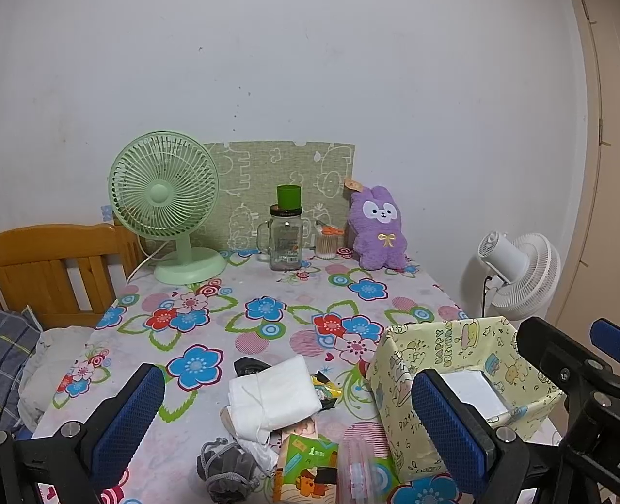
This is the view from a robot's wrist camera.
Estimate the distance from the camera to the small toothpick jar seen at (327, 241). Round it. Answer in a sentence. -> I'd say 73cm.
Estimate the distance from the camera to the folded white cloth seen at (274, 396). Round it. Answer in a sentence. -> I'd say 27cm.
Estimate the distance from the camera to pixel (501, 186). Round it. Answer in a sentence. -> I'd say 84cm.
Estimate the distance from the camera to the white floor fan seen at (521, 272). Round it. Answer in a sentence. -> I'd say 73cm.
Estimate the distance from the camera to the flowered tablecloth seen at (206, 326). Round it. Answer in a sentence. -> I'd say 47cm.
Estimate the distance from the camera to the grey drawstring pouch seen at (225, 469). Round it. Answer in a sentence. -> I'd say 21cm.
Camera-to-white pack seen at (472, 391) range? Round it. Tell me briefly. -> Estimated at 33cm.
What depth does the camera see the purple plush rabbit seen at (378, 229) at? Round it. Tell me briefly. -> About 69cm from the camera.
